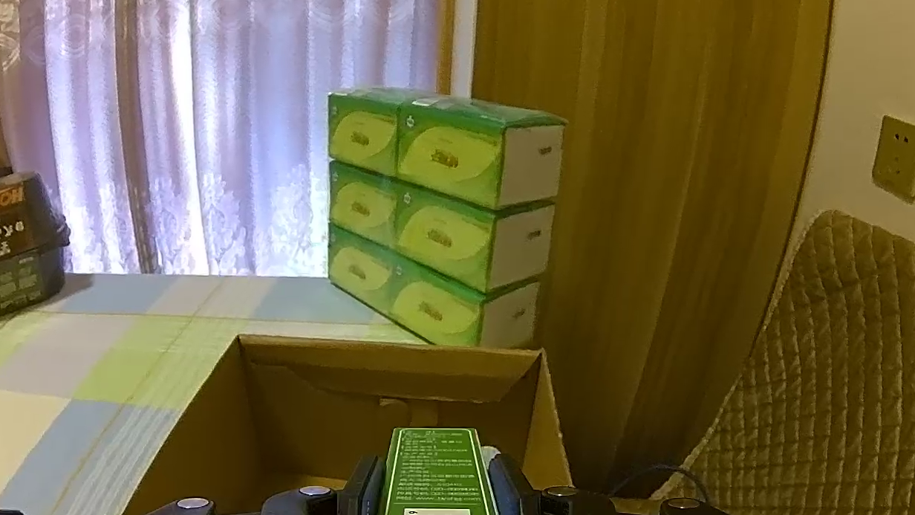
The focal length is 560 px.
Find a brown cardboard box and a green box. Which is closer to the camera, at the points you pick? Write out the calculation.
Brown cardboard box: pixel (283, 415), depth ≈ 40.0 cm
Green box: pixel (494, 156), depth ≈ 46.1 cm
Compare the depths: 40.0 < 46.1
Answer: brown cardboard box
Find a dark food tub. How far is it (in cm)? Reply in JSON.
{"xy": [2, 240], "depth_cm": 56.1}
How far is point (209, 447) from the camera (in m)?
0.328
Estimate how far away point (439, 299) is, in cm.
56.8
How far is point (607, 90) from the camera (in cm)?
61.6
